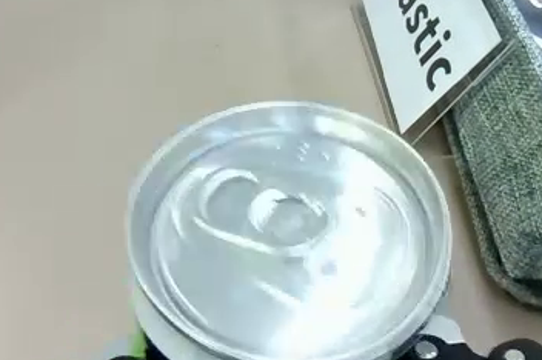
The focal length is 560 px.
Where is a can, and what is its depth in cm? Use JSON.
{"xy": [290, 237], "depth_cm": 10.0}
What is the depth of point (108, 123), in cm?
26.5
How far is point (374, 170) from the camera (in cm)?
10.8
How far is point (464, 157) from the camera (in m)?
0.257
